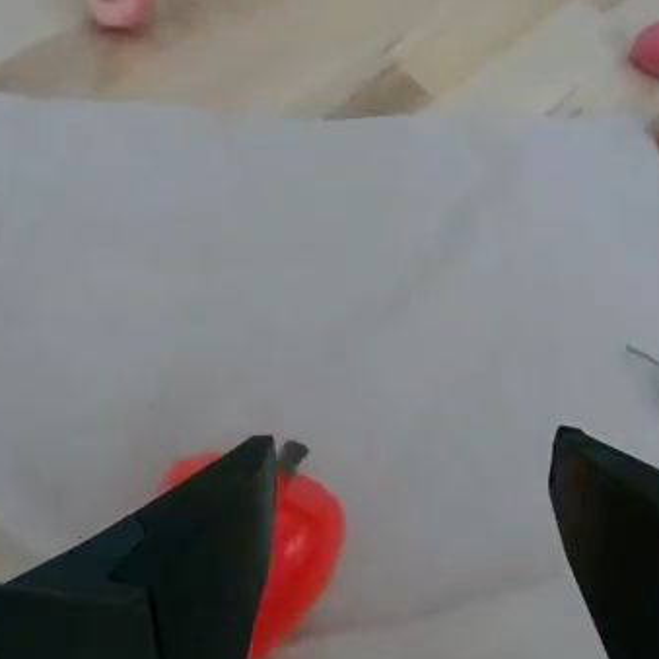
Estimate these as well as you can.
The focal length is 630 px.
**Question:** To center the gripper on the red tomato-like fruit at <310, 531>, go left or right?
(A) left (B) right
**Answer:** (A)

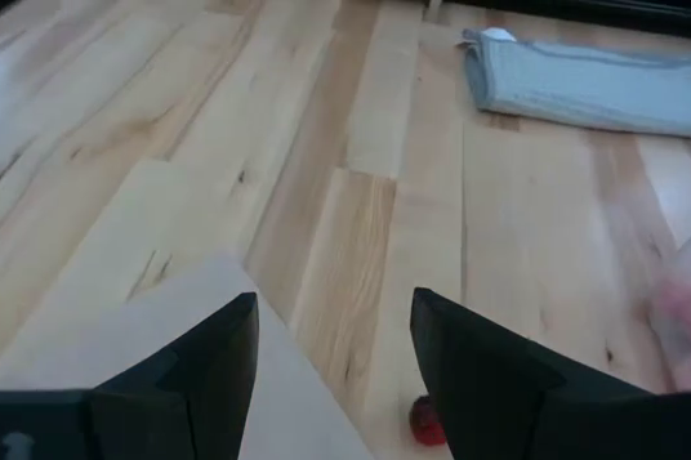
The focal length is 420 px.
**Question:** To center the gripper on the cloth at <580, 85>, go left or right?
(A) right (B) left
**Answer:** (A)

